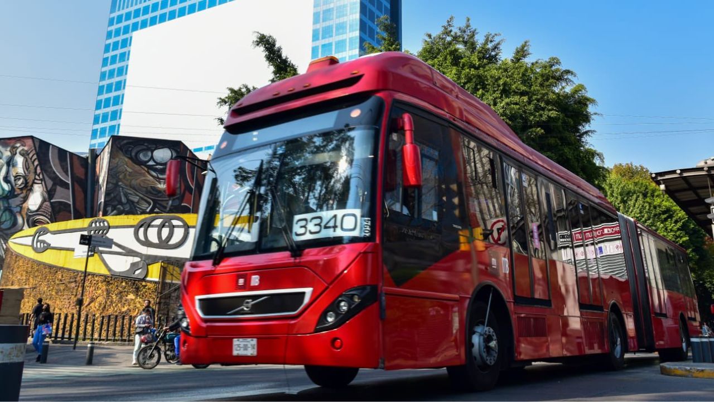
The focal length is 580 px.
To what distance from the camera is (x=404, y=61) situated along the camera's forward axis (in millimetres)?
6285

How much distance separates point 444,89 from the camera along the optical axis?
22.8ft

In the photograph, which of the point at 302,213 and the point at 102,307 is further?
the point at 102,307

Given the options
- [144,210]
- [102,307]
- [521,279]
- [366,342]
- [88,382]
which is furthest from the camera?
[144,210]

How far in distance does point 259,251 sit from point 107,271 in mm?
23195

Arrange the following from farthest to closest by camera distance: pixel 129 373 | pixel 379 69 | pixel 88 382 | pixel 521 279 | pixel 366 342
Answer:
pixel 129 373 > pixel 88 382 > pixel 521 279 > pixel 379 69 > pixel 366 342

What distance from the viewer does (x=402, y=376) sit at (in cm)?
974

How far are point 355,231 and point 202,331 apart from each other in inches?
72.8

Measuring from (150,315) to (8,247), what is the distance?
21.0 metres

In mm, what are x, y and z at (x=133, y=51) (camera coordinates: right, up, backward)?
(-28336, 18879, -73500)

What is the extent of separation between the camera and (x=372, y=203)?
5.20 m

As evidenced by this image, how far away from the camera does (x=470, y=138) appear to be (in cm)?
704

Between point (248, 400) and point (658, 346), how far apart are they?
1025 centimetres

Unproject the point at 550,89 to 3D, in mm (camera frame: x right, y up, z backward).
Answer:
(7513, 4335, -22516)

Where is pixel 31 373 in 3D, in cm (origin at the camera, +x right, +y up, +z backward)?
(-689, -365, -1230)

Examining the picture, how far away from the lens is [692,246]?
4144cm

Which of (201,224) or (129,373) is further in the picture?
(129,373)

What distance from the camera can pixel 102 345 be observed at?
67.5 ft

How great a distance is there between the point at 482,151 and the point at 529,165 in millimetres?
1715

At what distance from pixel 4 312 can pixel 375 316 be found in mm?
9830

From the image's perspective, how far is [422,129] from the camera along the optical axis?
20.1ft

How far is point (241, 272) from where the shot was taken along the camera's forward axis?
5477 mm

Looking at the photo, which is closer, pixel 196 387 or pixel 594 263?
pixel 196 387
